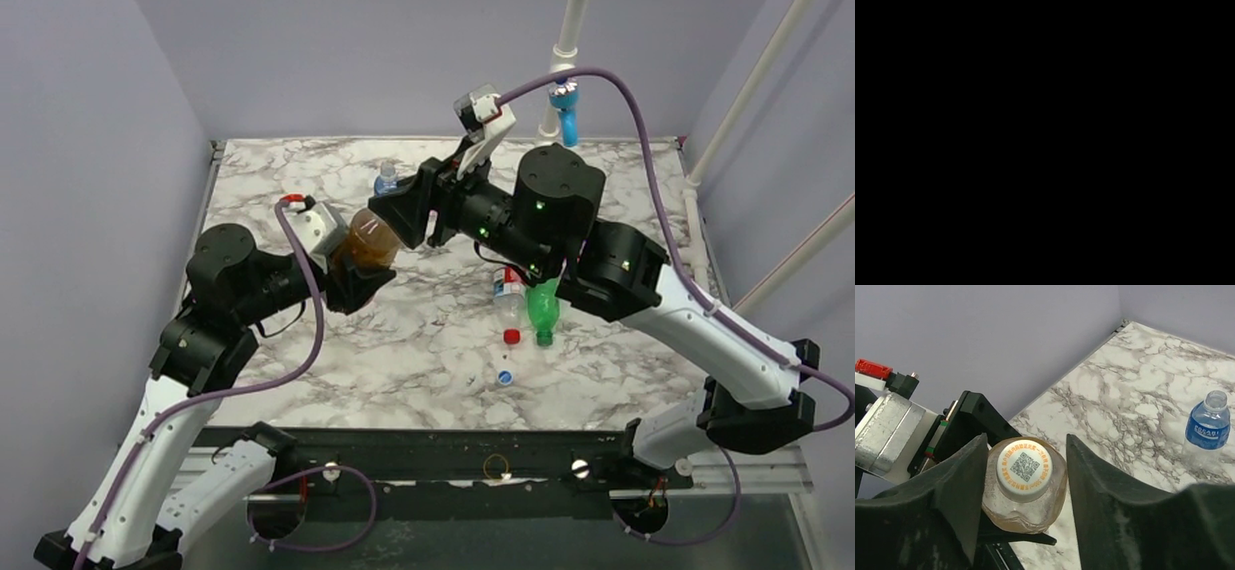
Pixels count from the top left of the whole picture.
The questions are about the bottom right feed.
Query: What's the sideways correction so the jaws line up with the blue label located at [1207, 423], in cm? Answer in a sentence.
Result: In the left-right direction, the blue label located at [1207, 423] is displaced from the claw by 28 cm right.
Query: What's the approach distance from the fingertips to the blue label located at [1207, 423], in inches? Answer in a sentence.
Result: In the pointing direction, the distance still to close between the jaws and the blue label located at [1207, 423] is 7 in.
